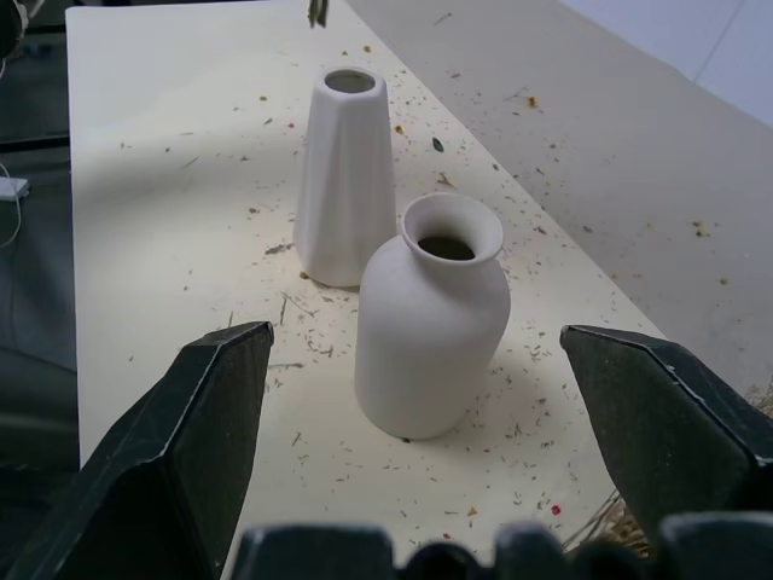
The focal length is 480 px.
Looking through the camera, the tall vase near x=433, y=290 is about 20.6cm away.
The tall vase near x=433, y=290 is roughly 7.1cm across.
